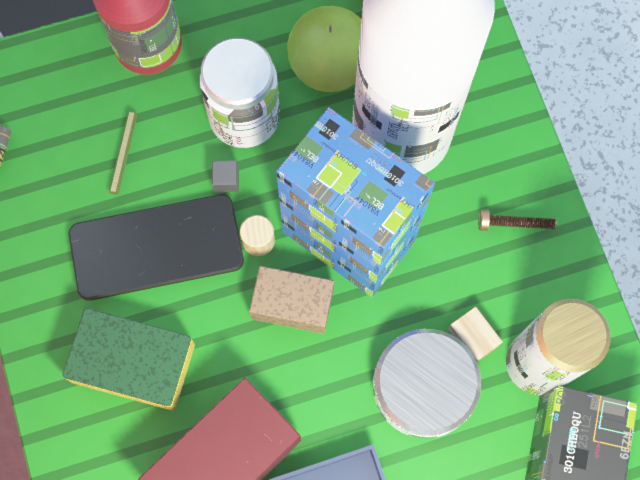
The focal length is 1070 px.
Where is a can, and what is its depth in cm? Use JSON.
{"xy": [426, 383], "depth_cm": 84.9}
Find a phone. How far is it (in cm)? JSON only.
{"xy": [155, 247], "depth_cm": 90.5}
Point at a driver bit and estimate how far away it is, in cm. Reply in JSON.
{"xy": [123, 153], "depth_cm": 92.8}
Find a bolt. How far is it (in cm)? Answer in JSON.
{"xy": [513, 221], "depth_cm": 90.7}
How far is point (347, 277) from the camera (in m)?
0.898
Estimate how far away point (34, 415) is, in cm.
87.5
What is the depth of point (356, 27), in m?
0.902
